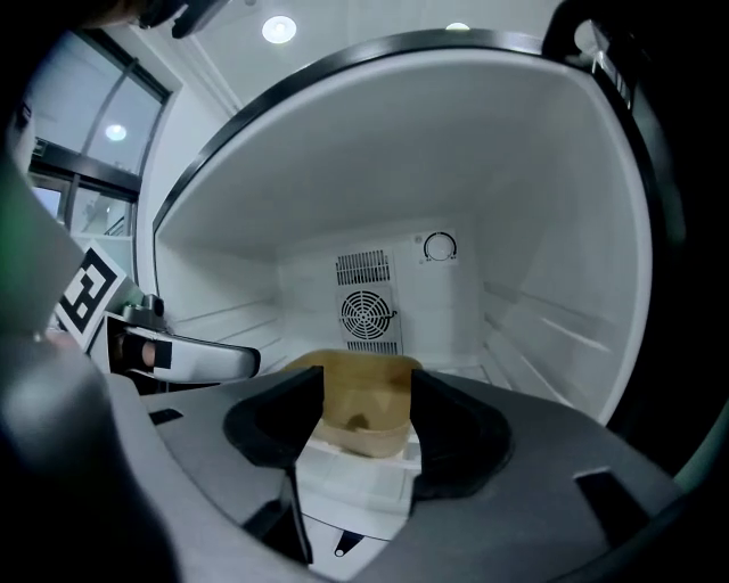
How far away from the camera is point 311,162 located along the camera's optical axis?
94 millimetres

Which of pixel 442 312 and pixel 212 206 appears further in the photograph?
pixel 442 312

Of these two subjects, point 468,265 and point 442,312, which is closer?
point 468,265

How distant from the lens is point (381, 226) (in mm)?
247

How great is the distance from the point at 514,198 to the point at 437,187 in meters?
0.07

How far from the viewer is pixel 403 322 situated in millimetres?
260

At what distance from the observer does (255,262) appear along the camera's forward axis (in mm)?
271

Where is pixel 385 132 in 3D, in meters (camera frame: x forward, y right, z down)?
(0.074, 0.010, -0.082)

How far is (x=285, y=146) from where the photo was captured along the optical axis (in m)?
0.07

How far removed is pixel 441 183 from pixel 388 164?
0.06 m

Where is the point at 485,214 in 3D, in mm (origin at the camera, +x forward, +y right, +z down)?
(166, 137, -82)

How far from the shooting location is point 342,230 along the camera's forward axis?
26.1 cm

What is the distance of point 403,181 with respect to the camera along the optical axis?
0.427 feet

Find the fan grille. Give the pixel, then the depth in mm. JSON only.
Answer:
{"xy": [368, 310], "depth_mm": 262}

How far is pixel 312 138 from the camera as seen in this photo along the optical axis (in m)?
0.07

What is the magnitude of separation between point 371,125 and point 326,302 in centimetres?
26.4

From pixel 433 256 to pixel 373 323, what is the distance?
0.14 meters

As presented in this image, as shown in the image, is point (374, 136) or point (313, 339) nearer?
point (374, 136)
